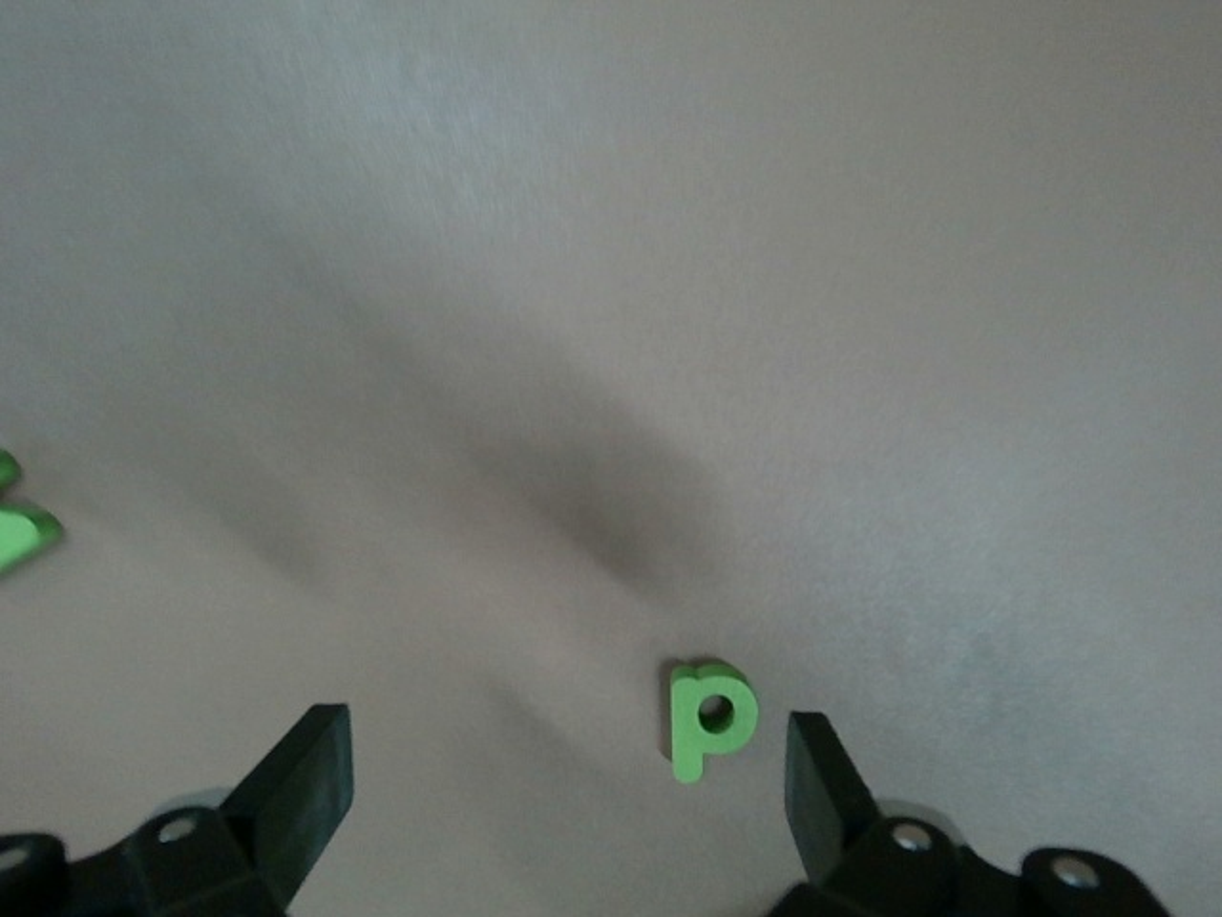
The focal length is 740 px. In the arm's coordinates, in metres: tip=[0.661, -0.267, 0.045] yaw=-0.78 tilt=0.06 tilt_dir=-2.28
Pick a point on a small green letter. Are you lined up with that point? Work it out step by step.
Small green letter: pixel (722, 730)
Where the gripper would land: (581, 649)
Error right in the image: about 0.041 m
Error up in the image: about -0.024 m
Image right, in the arm's axes = (cos(yaw), sin(yaw)) = (cos(-0.78), sin(-0.78)) = (0.711, -0.703)
Image up, in the arm's axes = (-sin(yaw), cos(yaw)) = (0.703, 0.711)
Move = error right * image right + error up * image up = 0.041 * (0.711, -0.703) + (-0.024) * (0.703, 0.711) = (0.012, -0.046) m
New position = tip + move = (0.661, -0.267) + (0.012, -0.046) = (0.673, -0.313) m
Distance to move = sqrt(0.012^2 + (-0.046)^2) = 0.048 m
Lined up (within 0.02 m)? 0.048 >= 0.02, so no
